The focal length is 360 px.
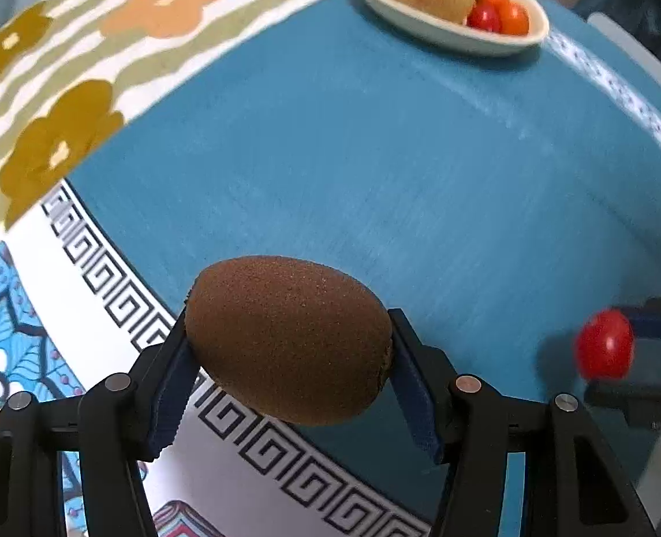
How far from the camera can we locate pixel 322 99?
0.698 ft

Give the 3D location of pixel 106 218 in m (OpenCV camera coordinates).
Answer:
(-0.129, -0.026, 0.176)

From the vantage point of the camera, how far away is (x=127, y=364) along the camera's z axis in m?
0.150

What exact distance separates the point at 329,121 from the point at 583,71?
294mm

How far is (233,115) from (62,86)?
511 mm

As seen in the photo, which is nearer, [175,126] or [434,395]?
[434,395]

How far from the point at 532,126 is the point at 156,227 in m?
0.263

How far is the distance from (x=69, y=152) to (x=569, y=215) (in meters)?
0.595

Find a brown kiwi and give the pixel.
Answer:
[288, 338]

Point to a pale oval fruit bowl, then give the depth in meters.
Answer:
(412, 17), 0.207 meters

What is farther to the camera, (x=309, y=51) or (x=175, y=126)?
(x=309, y=51)

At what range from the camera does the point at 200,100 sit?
0.210 metres

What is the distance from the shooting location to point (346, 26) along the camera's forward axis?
0.245 meters

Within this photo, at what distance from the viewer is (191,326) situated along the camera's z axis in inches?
3.83

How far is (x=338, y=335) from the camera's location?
9.4cm

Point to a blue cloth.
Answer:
(384, 146)

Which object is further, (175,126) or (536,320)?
(175,126)

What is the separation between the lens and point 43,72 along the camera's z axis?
1.463 ft

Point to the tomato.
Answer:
(606, 342)

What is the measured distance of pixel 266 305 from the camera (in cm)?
9.3

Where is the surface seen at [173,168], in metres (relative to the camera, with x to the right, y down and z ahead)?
(-0.092, -0.058, 0.190)

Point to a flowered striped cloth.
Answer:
(65, 60)
